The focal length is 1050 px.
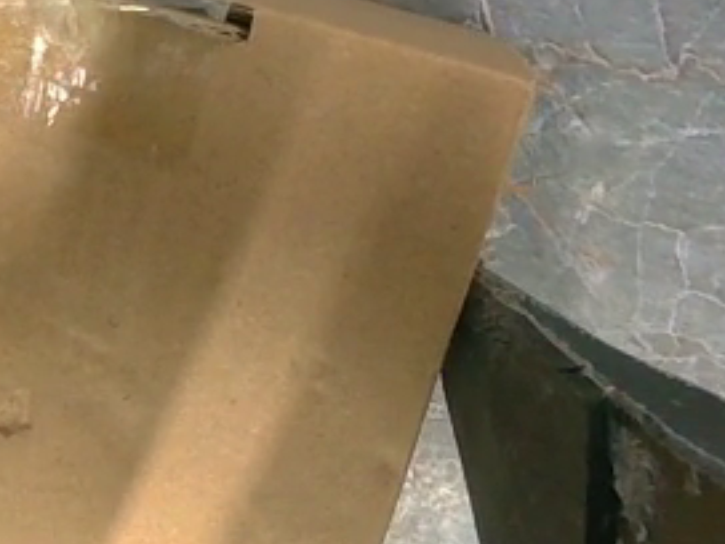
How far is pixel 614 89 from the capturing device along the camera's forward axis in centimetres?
18.7

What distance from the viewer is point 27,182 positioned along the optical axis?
0.434 feet

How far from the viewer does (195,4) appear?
0.407 feet

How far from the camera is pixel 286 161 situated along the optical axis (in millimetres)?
130

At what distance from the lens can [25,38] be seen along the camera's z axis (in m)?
0.126

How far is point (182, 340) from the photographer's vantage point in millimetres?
138

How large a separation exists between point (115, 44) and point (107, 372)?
44 millimetres

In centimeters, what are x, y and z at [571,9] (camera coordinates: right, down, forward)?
(3.5, -4.5, 18.3)

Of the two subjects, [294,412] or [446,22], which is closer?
[294,412]

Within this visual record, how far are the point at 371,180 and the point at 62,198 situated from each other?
0.132 feet

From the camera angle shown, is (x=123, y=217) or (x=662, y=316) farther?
(x=662, y=316)

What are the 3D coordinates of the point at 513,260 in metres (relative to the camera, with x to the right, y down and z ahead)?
(0.026, -0.003, 0.196)

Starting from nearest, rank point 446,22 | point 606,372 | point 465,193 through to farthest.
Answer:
point 606,372, point 465,193, point 446,22

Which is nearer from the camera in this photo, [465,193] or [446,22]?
[465,193]

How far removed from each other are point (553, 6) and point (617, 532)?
0.358ft

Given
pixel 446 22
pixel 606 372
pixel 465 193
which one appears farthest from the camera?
pixel 446 22

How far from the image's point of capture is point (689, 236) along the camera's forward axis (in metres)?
0.194

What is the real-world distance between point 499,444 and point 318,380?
0.078 ft

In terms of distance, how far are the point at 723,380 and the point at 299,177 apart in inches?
4.13

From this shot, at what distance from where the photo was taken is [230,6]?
0.124 m

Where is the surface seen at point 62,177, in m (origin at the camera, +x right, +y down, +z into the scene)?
(-0.039, -0.012, 0.132)

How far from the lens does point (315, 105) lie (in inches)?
5.01
